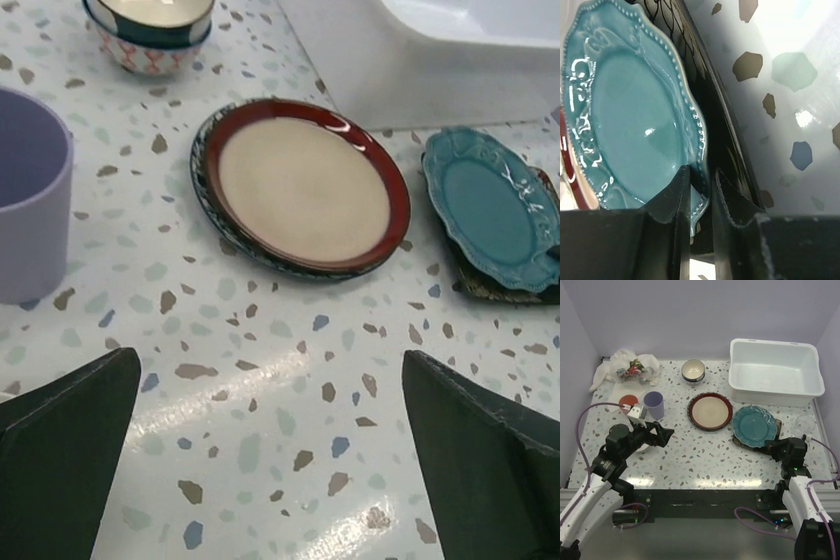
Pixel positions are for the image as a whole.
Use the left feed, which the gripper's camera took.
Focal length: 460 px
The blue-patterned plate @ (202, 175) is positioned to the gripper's left.
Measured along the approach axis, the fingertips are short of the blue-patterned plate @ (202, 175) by 24.7 cm.
